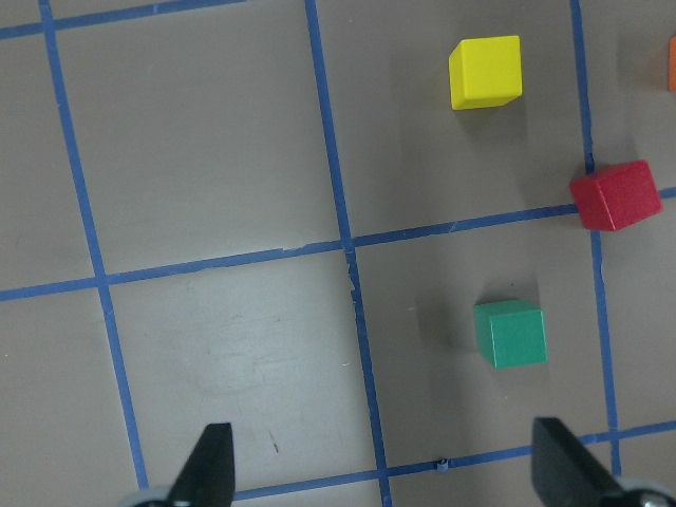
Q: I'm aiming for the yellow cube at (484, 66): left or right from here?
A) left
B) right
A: B
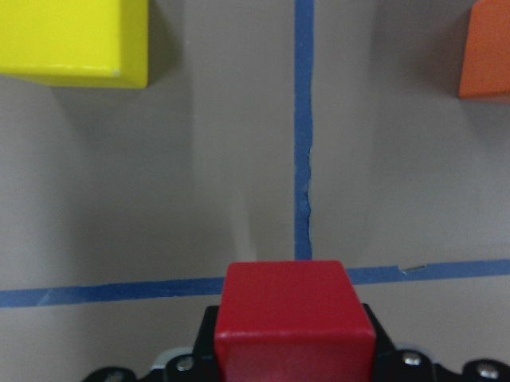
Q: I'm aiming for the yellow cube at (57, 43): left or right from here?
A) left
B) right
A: A
